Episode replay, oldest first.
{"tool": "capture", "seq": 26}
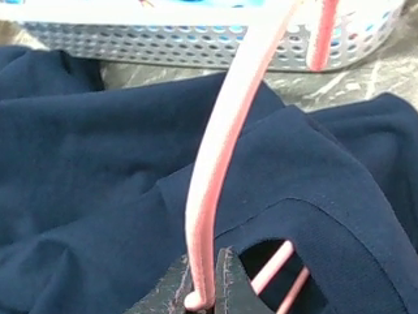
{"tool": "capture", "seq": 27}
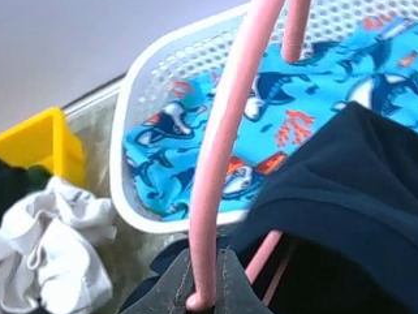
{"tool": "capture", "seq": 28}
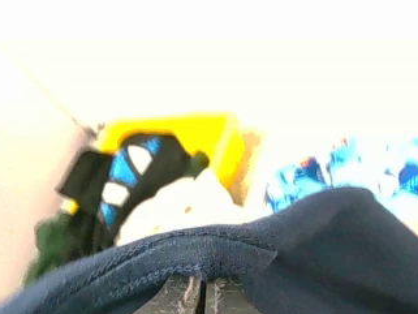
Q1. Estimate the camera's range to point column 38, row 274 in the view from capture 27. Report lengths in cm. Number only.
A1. 51.3

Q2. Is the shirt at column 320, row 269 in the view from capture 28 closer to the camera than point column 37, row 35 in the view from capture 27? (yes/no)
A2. Yes

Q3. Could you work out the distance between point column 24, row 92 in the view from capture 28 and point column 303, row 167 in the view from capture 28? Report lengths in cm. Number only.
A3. 54.5

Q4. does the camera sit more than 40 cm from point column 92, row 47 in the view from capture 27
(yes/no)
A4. Yes

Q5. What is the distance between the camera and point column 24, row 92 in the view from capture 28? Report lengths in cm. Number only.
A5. 91.8

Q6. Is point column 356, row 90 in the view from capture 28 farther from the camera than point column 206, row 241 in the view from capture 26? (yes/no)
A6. Yes

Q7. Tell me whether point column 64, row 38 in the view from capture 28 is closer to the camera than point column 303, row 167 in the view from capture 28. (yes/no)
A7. No

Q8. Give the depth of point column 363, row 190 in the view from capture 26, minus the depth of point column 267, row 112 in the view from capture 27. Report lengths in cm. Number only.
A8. -28.9

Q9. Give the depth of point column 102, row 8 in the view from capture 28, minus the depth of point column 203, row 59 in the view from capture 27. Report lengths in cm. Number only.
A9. 15.1

